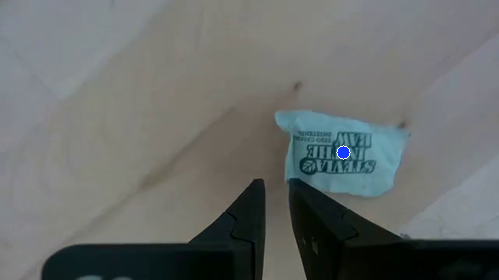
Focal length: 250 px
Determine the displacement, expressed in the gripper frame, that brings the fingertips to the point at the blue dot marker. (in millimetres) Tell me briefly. Estimate: 31 millimeters right, 13 millimeters up and 8 millimeters forward.
